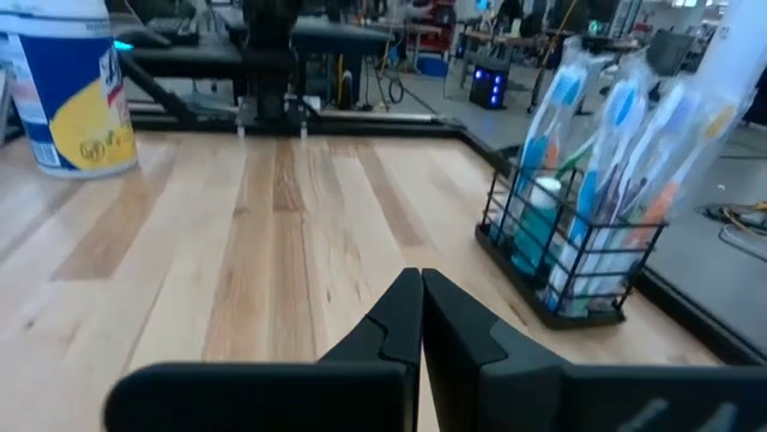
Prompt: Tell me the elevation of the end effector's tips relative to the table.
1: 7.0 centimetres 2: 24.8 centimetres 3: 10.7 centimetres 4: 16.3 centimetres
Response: 4: 16.3 centimetres

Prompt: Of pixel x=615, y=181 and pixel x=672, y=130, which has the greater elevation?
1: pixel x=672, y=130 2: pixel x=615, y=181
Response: 1: pixel x=672, y=130

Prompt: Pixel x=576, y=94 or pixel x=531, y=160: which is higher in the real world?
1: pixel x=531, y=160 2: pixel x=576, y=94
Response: 2: pixel x=576, y=94

